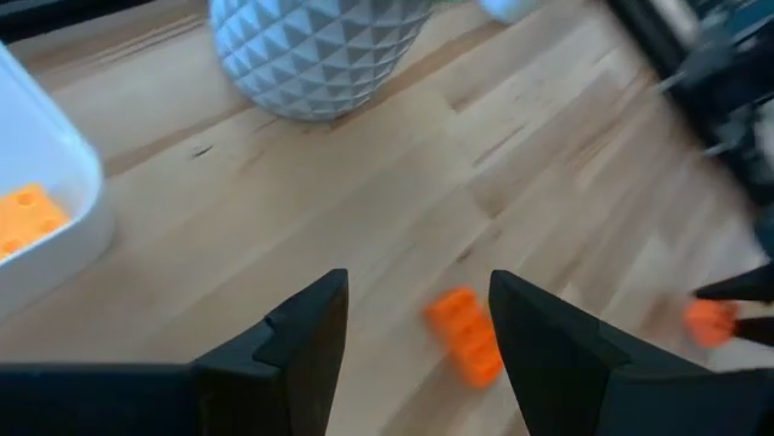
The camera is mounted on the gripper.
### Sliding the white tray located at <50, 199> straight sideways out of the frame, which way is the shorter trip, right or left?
left

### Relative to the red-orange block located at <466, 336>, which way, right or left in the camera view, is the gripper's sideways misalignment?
left

